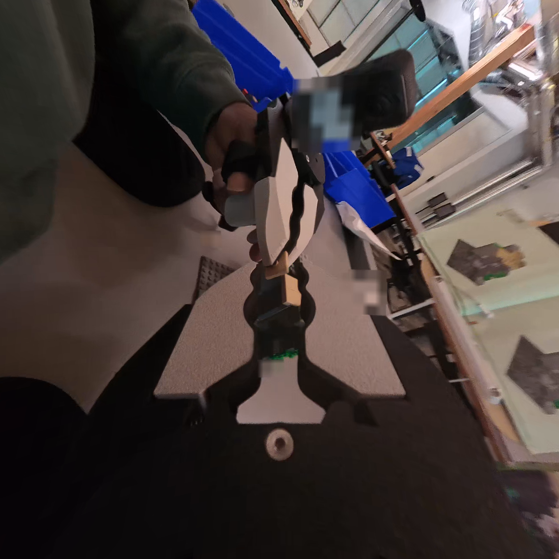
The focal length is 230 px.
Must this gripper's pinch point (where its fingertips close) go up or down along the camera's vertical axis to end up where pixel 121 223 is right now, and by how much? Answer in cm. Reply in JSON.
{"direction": "up", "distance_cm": 4.6}

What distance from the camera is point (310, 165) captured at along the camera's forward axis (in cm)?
19.8

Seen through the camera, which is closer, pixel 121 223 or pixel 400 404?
pixel 400 404

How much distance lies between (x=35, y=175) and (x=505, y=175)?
6.060 metres

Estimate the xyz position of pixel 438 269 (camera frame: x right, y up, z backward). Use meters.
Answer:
(0.300, 0.018, -0.443)

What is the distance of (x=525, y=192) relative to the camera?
3990mm

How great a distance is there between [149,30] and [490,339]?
59.0cm

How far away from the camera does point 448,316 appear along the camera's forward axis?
0.412m

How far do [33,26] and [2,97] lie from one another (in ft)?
0.122

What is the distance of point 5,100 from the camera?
4.63 inches

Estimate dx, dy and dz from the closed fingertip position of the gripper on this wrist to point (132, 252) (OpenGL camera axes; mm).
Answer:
(-141, 17, -80)

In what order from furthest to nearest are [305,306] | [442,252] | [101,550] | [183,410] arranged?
[442,252]
[305,306]
[183,410]
[101,550]

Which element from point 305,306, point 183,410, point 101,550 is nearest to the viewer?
point 101,550

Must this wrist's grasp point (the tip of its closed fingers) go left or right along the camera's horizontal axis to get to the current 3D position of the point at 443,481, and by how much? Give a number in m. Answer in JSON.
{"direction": "right", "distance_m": 0.031}

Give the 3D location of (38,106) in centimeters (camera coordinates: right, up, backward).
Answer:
(-14.0, 10.1, -13.6)

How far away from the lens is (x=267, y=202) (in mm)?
148

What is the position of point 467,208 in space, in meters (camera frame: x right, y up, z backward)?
(3.593, 1.361, -4.483)

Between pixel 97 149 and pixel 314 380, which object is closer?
pixel 314 380

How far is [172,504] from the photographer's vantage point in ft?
0.136

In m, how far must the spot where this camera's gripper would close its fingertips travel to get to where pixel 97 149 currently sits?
0.230

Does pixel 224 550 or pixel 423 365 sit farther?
pixel 423 365

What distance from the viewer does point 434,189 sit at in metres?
4.806

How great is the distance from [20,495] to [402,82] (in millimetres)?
320

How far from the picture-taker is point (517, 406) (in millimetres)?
334

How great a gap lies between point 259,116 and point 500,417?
1.624ft

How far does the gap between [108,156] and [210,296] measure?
233 mm

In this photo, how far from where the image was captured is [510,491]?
36.8 cm
